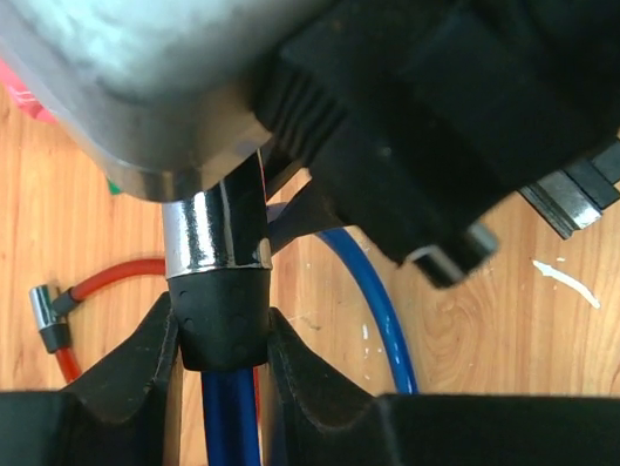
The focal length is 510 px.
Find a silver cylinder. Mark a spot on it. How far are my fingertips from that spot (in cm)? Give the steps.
Where the fingertips would meet: at (234, 310), depth ≈ 14.9 cm
Silver cylinder: at (215, 229), depth ≈ 10.7 cm
Forward = object depth − fingertip depth = 10.7 − 14.9 = -4.2 cm
Right of the fingertips ≈ -0.4 cm
Down from the fingertips ≈ -2.2 cm
Straight-line distance = √(forward² + right² + down²) = √((-4.2)² + (-0.4)² + (-2.2)²) = 4.8 cm
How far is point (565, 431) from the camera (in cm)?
3.4
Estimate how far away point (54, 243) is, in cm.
47.4
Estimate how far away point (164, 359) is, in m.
0.098
